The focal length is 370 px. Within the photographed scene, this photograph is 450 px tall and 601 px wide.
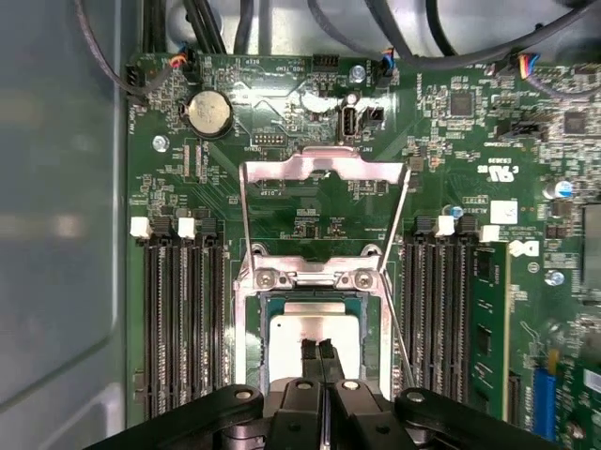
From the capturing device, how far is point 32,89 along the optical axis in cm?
11.8

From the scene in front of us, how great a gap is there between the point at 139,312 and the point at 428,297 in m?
0.141

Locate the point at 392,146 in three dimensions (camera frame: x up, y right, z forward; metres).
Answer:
(0.042, 0.047, 0.184)

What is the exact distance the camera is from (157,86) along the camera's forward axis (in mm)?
165

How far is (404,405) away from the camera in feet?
0.337

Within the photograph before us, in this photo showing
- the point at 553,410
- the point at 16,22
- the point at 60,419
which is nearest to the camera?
the point at 16,22

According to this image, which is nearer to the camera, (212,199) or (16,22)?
(16,22)

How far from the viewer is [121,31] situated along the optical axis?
0.173 m

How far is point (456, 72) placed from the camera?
0.606 ft

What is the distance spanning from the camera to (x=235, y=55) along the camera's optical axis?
181 mm

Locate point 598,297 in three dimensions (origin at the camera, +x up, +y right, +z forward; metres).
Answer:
(-0.033, 0.153, 0.187)

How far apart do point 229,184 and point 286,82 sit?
58mm

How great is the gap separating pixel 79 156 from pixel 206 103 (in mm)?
61

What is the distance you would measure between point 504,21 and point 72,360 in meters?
0.262

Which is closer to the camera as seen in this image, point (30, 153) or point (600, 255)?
point (30, 153)

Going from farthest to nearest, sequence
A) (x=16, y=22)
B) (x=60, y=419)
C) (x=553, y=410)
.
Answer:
(x=553, y=410), (x=60, y=419), (x=16, y=22)

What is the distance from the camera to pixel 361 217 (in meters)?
0.184

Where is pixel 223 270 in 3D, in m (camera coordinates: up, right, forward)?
(-0.019, -0.036, 0.181)

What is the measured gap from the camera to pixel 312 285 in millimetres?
178

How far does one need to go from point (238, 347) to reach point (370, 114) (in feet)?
0.422

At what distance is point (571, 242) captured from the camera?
0.187 meters

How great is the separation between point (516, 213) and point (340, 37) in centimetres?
12.9

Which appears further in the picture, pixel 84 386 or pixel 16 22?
pixel 84 386
